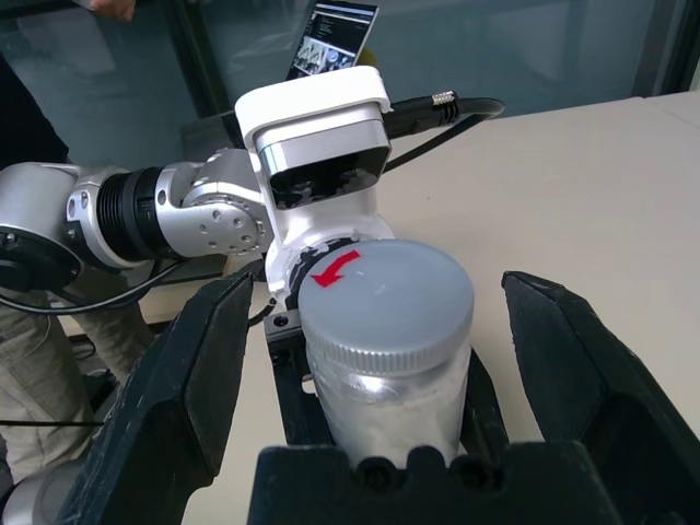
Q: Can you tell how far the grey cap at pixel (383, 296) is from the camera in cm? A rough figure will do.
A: 12 centimeters, roughly.
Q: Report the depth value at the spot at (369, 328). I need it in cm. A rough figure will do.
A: Looks like 11 centimeters.
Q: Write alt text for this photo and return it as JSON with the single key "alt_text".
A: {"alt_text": "A clear jar with a grey lid marked by a red arrow, seen between black gripper fingers, with a white and silver robot arm behind it at a pale table."}
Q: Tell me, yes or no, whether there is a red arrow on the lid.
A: Yes, there is a red arrow.
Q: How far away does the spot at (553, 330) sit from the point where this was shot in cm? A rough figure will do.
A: About 10 centimeters from the camera.
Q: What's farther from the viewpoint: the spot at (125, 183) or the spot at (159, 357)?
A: I think the spot at (125, 183).
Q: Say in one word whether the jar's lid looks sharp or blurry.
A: Sharp
